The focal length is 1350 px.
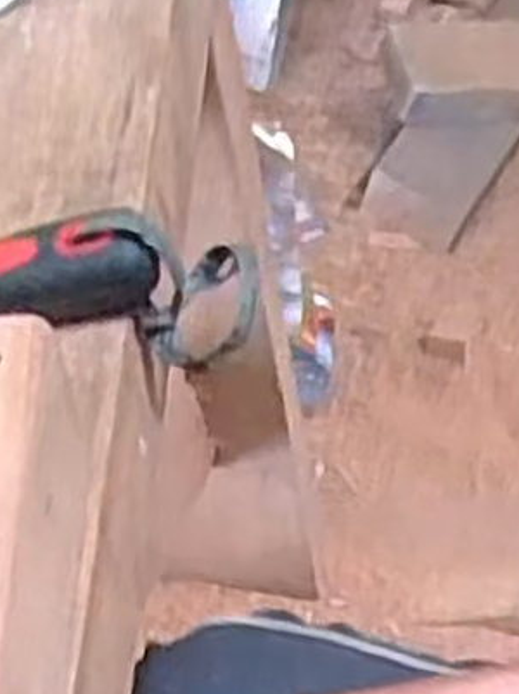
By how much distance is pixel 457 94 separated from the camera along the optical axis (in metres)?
1.476

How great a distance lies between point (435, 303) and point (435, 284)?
0.090ft

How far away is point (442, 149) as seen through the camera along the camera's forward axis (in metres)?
1.490

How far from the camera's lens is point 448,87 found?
1472mm

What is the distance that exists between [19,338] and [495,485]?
932 millimetres

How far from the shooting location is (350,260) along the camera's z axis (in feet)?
4.786

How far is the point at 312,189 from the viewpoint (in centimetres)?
152.2

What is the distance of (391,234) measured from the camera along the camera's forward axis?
1.490 metres

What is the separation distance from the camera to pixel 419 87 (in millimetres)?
1458

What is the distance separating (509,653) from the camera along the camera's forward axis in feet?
3.645

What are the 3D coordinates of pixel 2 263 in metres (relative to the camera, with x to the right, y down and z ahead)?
(-0.086, -0.027, 0.462)

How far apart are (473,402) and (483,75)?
1.222 feet

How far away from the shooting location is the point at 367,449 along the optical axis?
4.241 ft

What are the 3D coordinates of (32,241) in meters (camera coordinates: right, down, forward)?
(-0.077, -0.035, 0.465)

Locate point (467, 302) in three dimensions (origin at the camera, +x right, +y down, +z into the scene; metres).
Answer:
(0.219, -0.047, 1.420)
